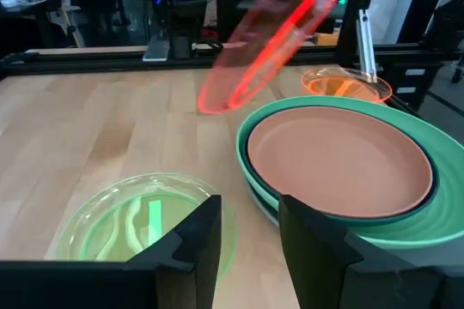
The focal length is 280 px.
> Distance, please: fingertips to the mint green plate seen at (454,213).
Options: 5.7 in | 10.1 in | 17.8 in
10.1 in
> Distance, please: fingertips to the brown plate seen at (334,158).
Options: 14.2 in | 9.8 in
9.8 in
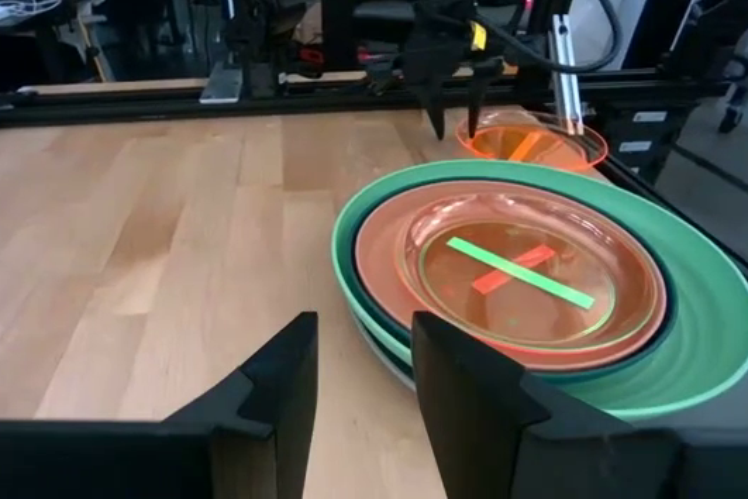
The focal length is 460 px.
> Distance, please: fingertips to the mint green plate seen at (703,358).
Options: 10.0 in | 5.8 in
10.0 in
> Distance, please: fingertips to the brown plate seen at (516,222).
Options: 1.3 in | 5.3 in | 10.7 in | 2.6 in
10.7 in
